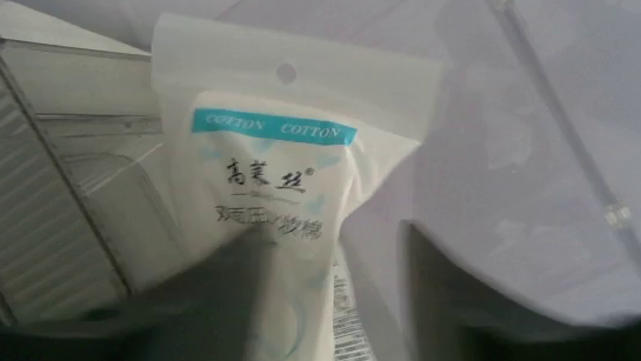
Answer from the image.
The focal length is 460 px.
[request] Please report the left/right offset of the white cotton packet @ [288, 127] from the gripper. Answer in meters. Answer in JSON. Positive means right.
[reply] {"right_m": -0.013}
